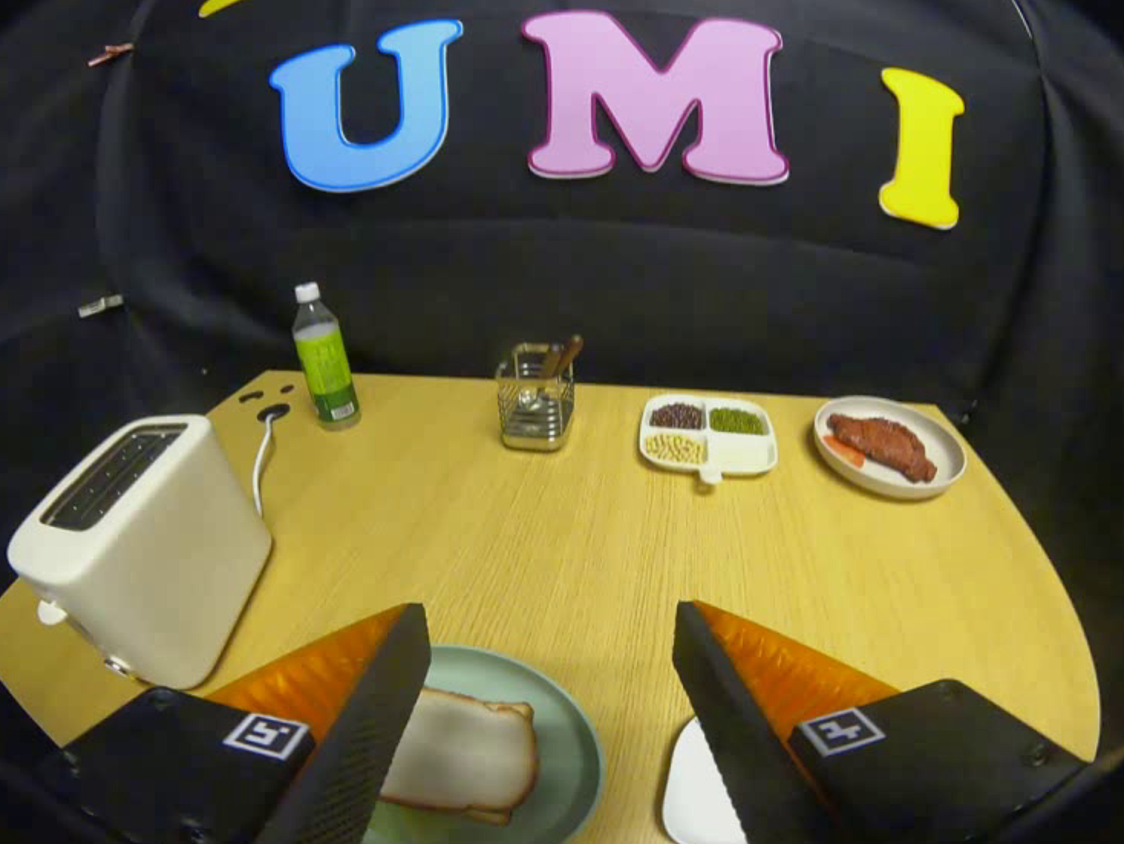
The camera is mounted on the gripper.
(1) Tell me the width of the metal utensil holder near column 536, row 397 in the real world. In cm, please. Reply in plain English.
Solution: Edge to edge, the metal utensil holder near column 536, row 397 spans 8 centimetres.
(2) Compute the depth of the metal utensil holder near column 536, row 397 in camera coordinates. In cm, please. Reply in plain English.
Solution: The metal utensil holder near column 536, row 397 has a depth from the camera of 55 centimetres.
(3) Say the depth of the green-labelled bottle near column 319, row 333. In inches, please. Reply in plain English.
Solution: The camera is separated from the green-labelled bottle near column 319, row 333 by 22 inches.
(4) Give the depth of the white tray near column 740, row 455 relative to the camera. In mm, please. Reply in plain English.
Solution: In camera coordinates, the white tray near column 740, row 455 has a depth of 505 millimetres.
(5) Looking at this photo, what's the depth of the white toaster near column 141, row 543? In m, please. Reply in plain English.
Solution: Measured from the camera, the white toaster near column 141, row 543 is 0.23 metres away.
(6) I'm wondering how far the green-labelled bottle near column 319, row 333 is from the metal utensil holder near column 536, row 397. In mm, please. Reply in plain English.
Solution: A string stretched from the metal utensil holder near column 536, row 397 to the green-labelled bottle near column 319, row 333 would measure 288 millimetres.
